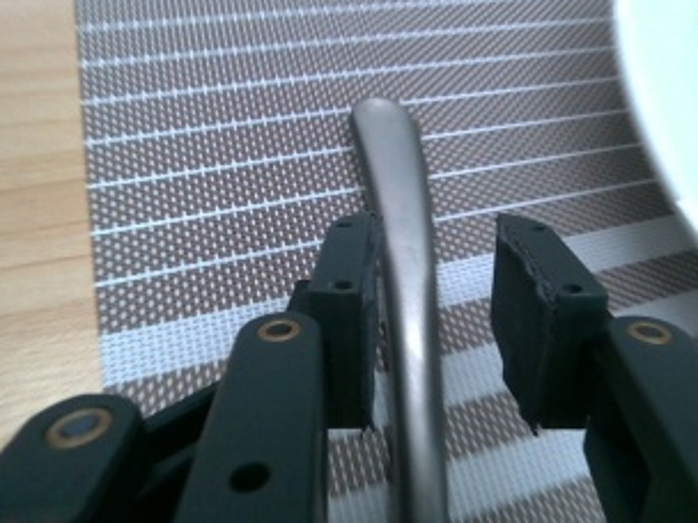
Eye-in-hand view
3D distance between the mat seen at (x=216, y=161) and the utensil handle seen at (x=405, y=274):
5.9 cm
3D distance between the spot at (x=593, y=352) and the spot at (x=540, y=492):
5.1 cm
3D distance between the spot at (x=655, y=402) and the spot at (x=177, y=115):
12.6 cm
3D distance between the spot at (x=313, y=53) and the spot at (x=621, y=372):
12.2 cm
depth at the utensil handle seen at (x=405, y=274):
10.5 cm
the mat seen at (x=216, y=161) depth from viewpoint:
13.1 cm
